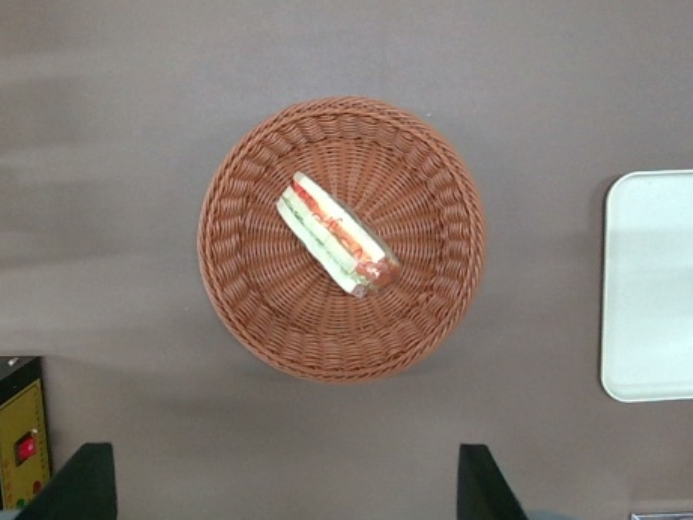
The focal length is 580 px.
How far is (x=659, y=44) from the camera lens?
1.984 feet

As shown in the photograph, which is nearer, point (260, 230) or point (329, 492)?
point (260, 230)

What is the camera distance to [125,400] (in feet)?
2.100

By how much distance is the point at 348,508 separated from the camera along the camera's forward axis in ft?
2.185

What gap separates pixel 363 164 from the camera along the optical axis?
59.8 centimetres

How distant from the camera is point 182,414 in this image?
0.645 m

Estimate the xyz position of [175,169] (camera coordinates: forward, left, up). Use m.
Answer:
(0.606, 0.179, 0.095)

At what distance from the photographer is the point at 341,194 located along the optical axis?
60.3cm

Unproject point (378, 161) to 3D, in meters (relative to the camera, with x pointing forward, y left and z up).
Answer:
(0.597, -0.032, 0.100)

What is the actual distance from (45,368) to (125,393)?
90 millimetres

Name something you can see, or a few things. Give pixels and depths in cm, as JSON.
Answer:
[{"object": "tray", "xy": [690, 289], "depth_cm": 64.4}]

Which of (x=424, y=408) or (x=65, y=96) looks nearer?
(x=65, y=96)

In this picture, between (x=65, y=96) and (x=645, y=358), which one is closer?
(x=65, y=96)

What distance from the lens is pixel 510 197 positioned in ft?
2.052

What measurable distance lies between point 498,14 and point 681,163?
0.251m

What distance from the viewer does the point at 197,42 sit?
587 mm

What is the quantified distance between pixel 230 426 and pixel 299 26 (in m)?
0.434

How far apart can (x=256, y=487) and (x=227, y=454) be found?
51 millimetres
